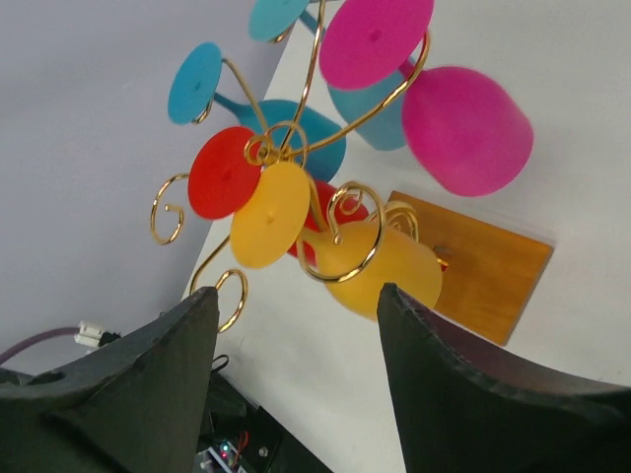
Looking through the camera, the point at (385, 139) is about 39.7 centimeters away.
In camera coordinates, the point at (361, 28) has a depth of 25.0 centimeters.
Along the camera's viewing axis, the point at (296, 311) is 66.8 centimeters out.
Ranking the point at (156, 261) and the point at (392, 51) by depth, the farther comes out as the point at (156, 261).
